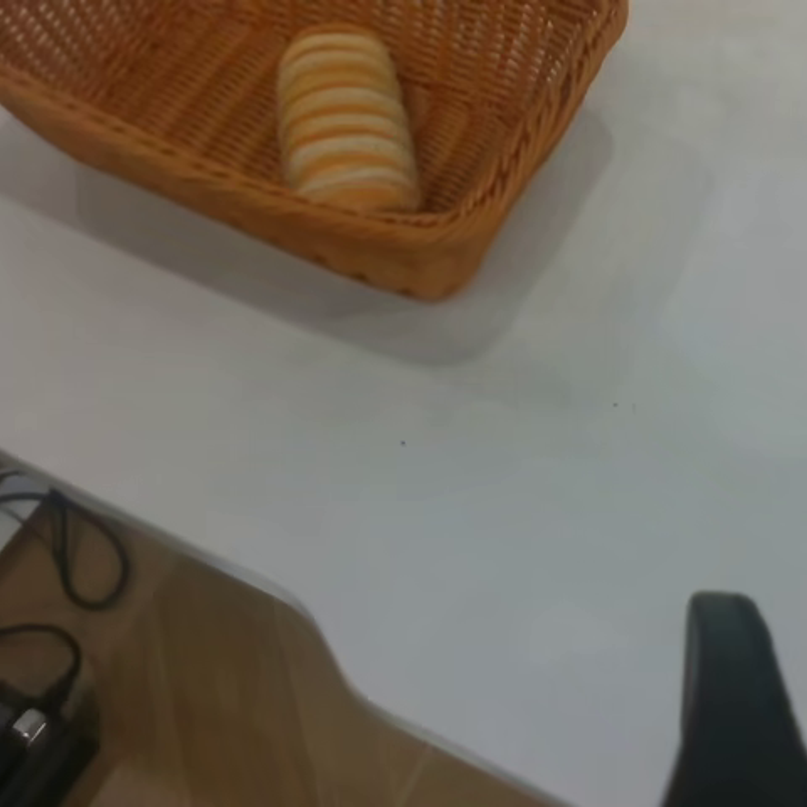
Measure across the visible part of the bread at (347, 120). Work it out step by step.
True span: about 6.4 cm
Opposite edges: (279, 129), (406, 113)
Span in the image = sqrt((406 - 279)^2 + (129 - 113)^2) = 128 px
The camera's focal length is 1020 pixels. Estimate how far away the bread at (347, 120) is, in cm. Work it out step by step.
Distance = focal length * true span / span in the image = 1020 * 6.4 / 128 = 51.0 cm
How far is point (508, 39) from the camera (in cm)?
55.3
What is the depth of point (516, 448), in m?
0.474
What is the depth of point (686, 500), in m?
0.465
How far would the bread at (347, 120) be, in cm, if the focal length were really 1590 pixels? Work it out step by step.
Distance = focal length * true span / span in the image = 1590 * 6.4 / 128 = 79.5 cm
